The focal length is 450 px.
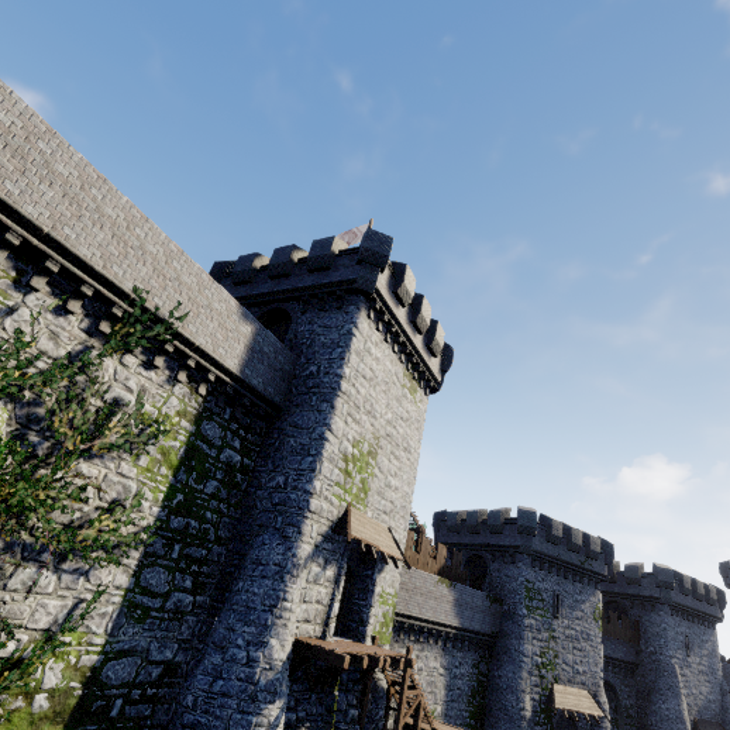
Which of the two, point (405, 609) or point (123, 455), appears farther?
point (405, 609)

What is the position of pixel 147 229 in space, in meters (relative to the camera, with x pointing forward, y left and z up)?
(13.96, 6.76, 4.22)

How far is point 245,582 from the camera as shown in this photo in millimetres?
15509

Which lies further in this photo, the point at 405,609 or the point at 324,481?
the point at 405,609

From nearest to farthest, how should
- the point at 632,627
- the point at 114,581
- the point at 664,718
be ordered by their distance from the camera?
the point at 114,581, the point at 664,718, the point at 632,627

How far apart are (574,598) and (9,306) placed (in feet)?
136

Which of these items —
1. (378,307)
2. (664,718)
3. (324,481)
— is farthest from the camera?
(664,718)

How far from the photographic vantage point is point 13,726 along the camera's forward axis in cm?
1073

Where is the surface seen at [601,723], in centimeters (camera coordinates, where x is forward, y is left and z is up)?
(3359, -1755, -2670)

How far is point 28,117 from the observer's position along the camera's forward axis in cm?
1118

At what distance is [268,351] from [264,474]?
4.97 m

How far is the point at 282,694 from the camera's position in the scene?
14.0m

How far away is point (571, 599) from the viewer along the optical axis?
119ft

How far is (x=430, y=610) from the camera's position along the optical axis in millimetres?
28101

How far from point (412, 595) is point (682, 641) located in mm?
33779

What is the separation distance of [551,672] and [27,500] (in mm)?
36353

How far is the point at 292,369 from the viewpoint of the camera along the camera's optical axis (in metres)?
20.0

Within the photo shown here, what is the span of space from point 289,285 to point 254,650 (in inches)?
616

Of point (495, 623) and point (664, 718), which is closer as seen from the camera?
point (495, 623)

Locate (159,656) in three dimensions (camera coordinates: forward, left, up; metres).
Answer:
(14.24, 6.52, -9.24)

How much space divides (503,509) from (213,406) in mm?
28969

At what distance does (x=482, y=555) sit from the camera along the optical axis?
3798cm

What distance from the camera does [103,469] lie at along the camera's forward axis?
12923 millimetres
